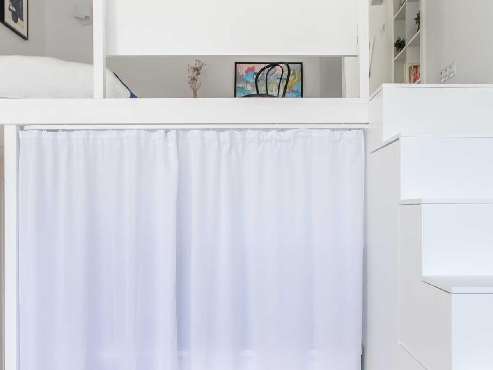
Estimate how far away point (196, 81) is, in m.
3.463
